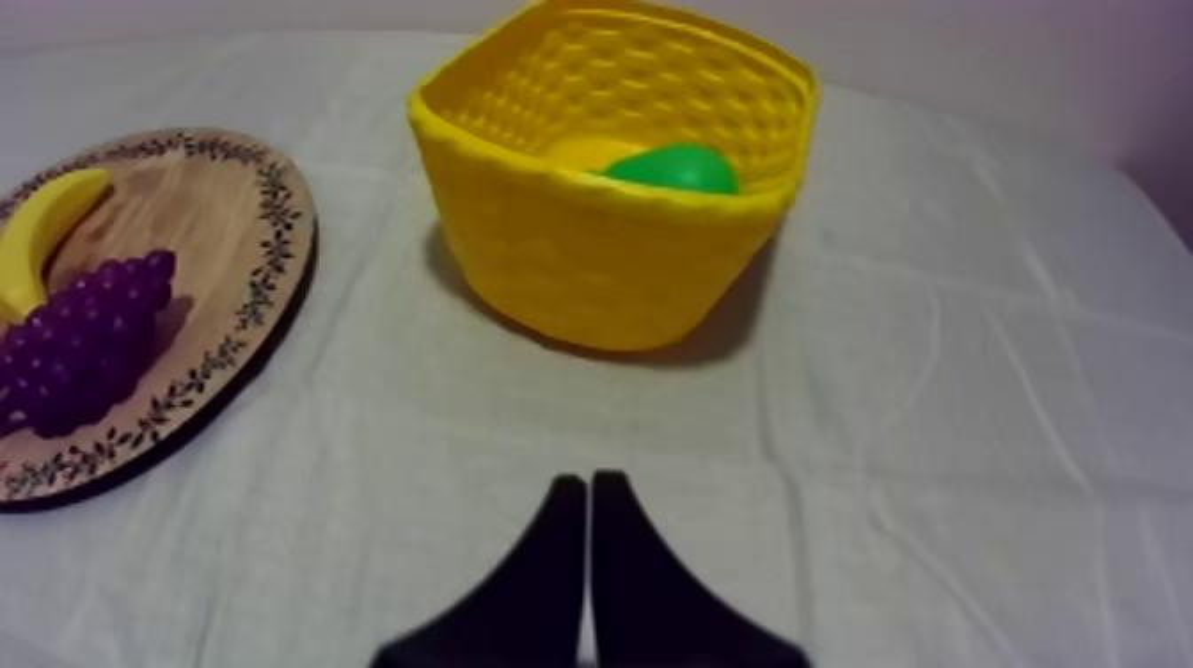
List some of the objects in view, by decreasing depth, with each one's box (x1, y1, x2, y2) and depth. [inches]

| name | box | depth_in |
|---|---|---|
| yellow basket | [410, 0, 818, 350] | 15.8 |
| green plastic fruit | [604, 144, 739, 194] | 15.0 |
| round wooden plate | [0, 130, 316, 510] | 14.4 |
| yellow banana | [0, 169, 112, 325] | 12.3 |
| purple grape bunch | [0, 250, 176, 439] | 9.7 |

